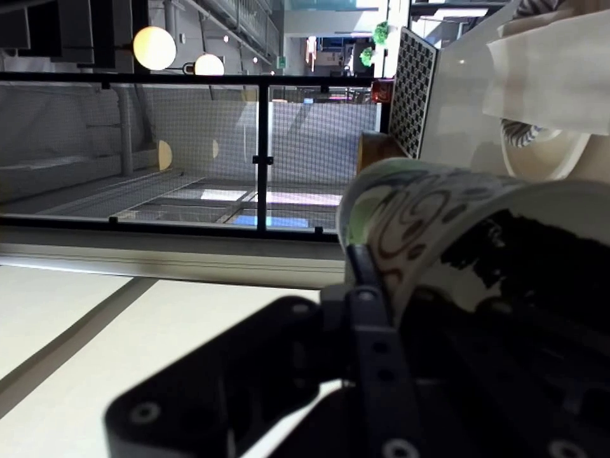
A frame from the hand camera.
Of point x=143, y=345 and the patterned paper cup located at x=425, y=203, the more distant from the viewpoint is point x=143, y=345.
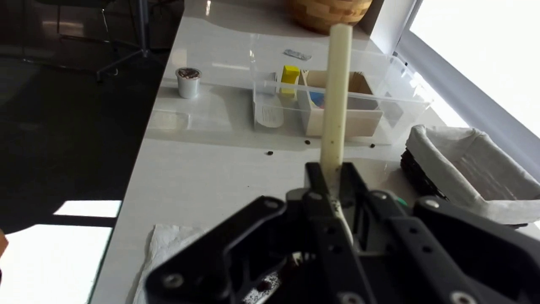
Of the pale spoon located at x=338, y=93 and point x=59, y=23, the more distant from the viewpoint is point x=59, y=23.
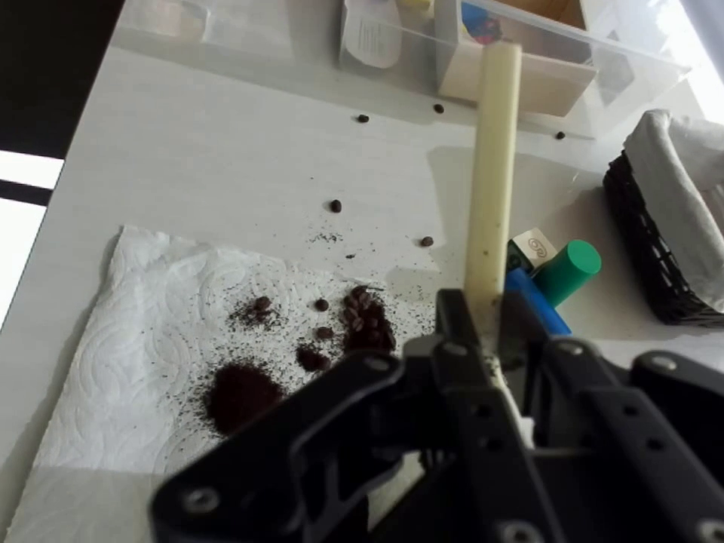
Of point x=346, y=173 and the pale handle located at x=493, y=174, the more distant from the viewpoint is point x=346, y=173.
